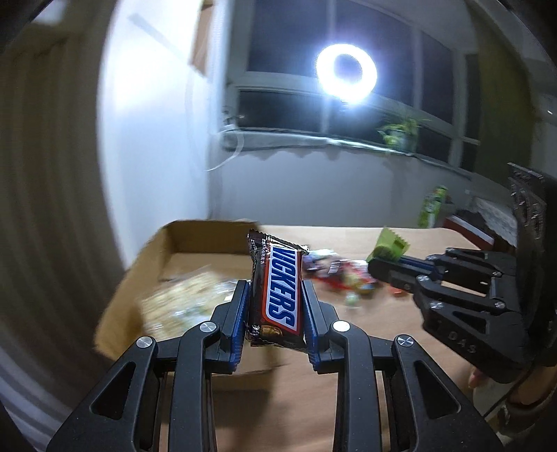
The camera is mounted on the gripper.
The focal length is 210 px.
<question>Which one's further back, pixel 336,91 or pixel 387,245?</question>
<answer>pixel 336,91</answer>
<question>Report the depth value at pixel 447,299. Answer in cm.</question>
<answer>8.8cm</answer>
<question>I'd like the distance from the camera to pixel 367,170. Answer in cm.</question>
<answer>86.1cm</answer>
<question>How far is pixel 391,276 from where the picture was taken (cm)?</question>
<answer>12.9cm</answer>
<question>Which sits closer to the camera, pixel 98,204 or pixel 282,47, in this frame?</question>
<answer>pixel 98,204</answer>
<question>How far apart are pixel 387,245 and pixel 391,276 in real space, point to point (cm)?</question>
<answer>2.2cm</answer>
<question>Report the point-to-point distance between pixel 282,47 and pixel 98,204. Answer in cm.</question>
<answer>164.1cm</answer>
